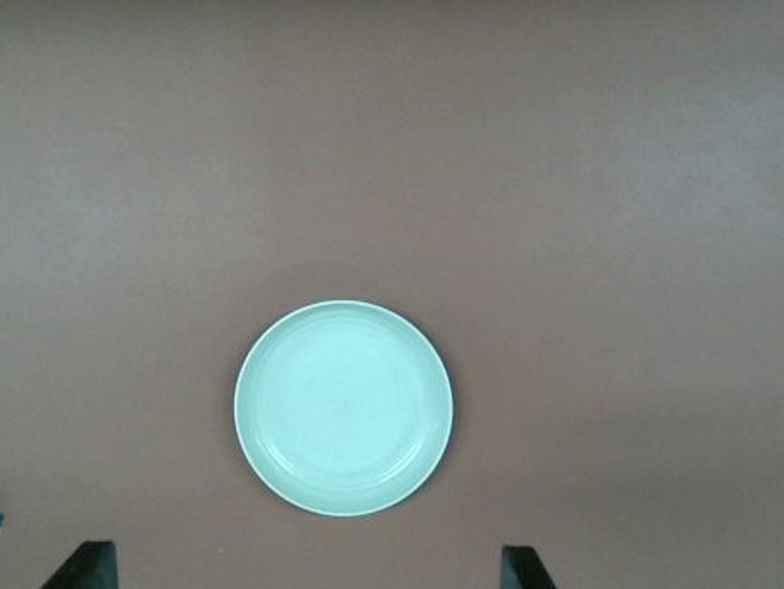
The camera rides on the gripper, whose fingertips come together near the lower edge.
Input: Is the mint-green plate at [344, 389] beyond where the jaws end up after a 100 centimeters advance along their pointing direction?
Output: No
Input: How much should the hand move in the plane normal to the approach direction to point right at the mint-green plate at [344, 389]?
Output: 0.2 centimeters to the right, 5.3 centimeters down
